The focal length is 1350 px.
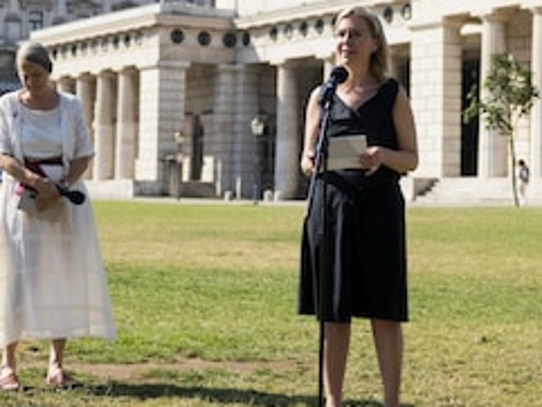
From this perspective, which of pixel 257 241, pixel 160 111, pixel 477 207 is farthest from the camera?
pixel 160 111

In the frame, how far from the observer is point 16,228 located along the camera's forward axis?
9.51 m

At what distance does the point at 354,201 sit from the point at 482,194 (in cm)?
4256

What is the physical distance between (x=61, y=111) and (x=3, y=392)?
6.75 feet

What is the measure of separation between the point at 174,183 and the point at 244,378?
60642mm

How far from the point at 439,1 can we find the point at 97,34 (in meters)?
30.4

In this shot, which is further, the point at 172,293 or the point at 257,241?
the point at 257,241

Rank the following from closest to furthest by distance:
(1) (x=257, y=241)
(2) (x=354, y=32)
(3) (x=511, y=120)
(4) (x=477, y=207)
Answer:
(2) (x=354, y=32)
(1) (x=257, y=241)
(4) (x=477, y=207)
(3) (x=511, y=120)

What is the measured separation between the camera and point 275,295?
15607mm

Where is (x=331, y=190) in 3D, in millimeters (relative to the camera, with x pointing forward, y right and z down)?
(7511, 337, -75)

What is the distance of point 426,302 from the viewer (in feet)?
48.4

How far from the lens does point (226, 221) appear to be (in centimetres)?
3595

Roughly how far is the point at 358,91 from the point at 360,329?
5555mm

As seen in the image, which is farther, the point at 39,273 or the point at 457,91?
the point at 457,91

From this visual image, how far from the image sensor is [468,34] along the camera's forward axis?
56998mm

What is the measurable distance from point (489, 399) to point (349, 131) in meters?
2.27

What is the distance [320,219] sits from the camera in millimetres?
7524

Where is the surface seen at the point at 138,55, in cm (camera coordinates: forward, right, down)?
(7385, -724, -810)

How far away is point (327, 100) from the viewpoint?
24.8 ft

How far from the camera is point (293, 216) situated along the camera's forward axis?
3948 cm

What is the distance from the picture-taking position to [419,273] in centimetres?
1874

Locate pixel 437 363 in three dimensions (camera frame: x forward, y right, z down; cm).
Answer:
(1031, 127, 121)
